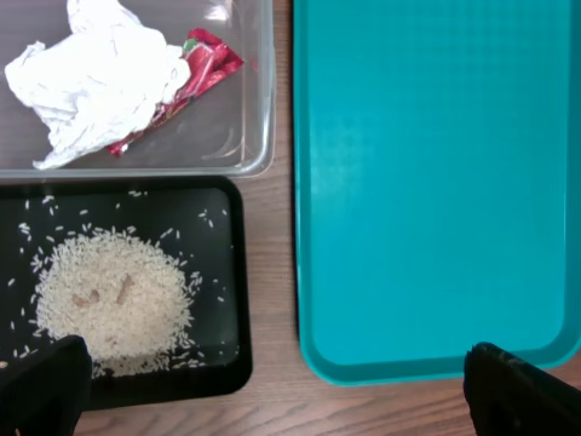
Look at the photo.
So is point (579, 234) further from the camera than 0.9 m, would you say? no
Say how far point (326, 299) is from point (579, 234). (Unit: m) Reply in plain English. That's roughly 0.272 m.
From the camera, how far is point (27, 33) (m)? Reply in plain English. 0.325 m from the camera.
